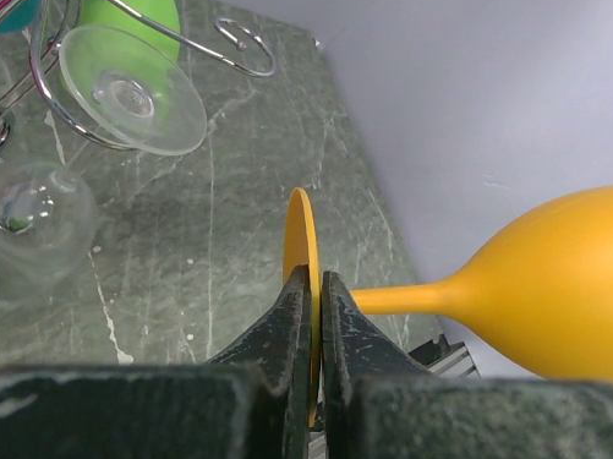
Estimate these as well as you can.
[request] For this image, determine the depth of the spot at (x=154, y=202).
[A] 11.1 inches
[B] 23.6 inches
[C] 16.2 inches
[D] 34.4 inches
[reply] B
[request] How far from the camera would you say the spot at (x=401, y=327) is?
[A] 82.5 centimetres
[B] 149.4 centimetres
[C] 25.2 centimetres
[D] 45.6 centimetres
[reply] A
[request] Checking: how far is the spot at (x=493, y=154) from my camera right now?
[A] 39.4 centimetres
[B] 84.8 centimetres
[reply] B
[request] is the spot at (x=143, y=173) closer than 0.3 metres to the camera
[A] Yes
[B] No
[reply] B
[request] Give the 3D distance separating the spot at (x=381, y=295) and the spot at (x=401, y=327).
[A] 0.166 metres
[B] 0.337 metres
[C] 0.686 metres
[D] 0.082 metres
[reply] C
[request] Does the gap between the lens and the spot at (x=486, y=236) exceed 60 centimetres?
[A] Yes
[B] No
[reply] A
